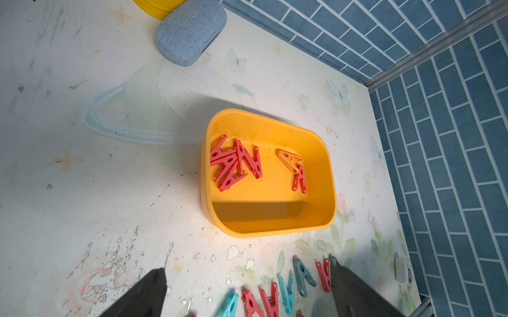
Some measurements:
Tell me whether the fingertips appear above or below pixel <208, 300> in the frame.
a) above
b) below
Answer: a) above
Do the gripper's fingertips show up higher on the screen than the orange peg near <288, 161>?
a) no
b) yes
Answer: a) no
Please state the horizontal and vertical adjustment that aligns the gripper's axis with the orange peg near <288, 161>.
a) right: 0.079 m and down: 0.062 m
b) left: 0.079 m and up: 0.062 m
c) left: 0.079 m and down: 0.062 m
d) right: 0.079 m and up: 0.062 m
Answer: a) right: 0.079 m and down: 0.062 m
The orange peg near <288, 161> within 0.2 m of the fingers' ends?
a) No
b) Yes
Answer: a) No
